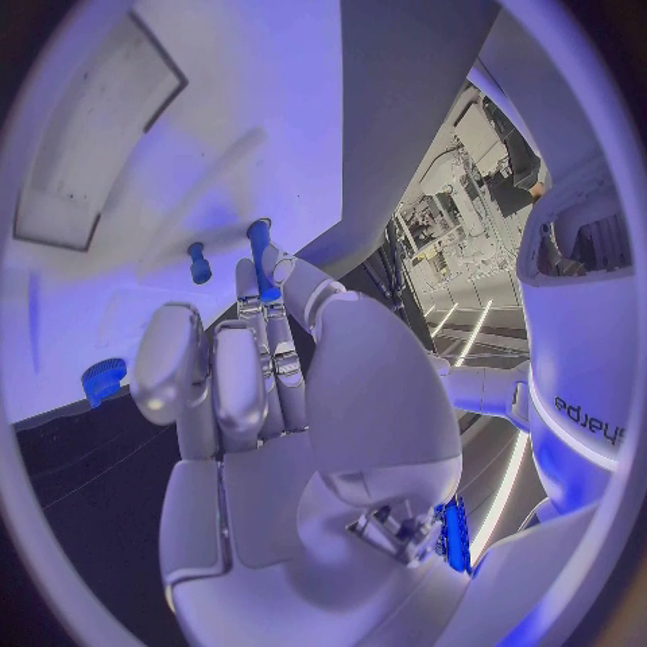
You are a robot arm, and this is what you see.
[INFO] point (x=395, y=283) distance from viewpoint: 64.9 centimetres
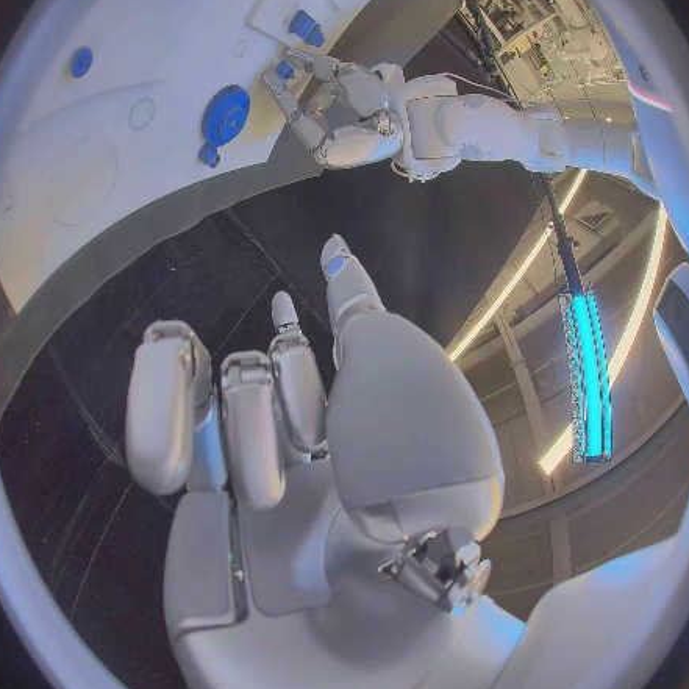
[INFO] point (x=478, y=367) distance from viewpoint: 245.6 centimetres
